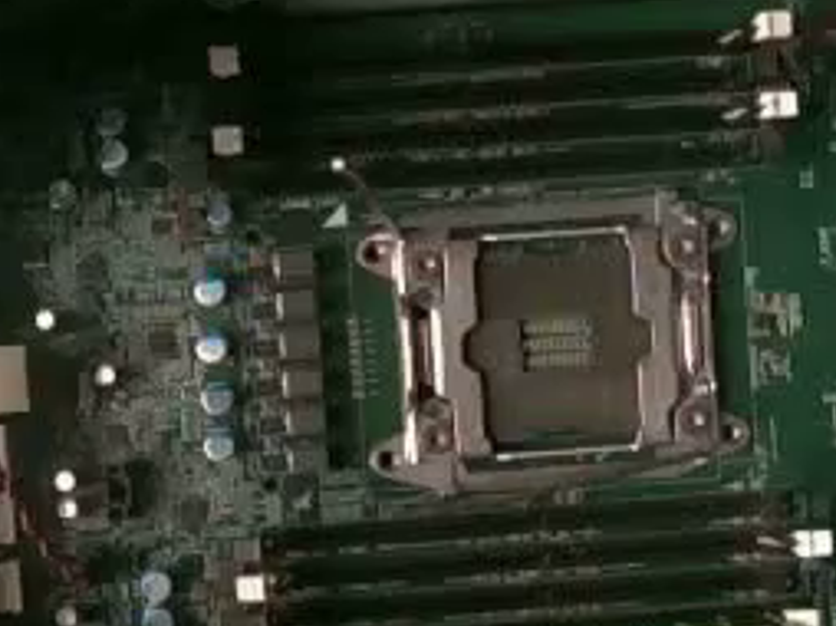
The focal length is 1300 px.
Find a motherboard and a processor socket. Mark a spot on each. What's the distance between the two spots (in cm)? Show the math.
Motherboard: at (515, 449), depth ~ 34.7 cm
Processor socket: at (557, 334), depth ~ 34.7 cm
Difference in the image plane ~ 3.3 cm
Depth difference = 34.7 - 34.7 = 0.0 cm
Total distance = sqrt(difference in the image plane**2 + depth difference**2) = sqrt(3.3**2 + 0.0**2) = 3.3 cm
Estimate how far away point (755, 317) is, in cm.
35.1
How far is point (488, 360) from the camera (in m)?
0.347
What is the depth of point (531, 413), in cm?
34.7
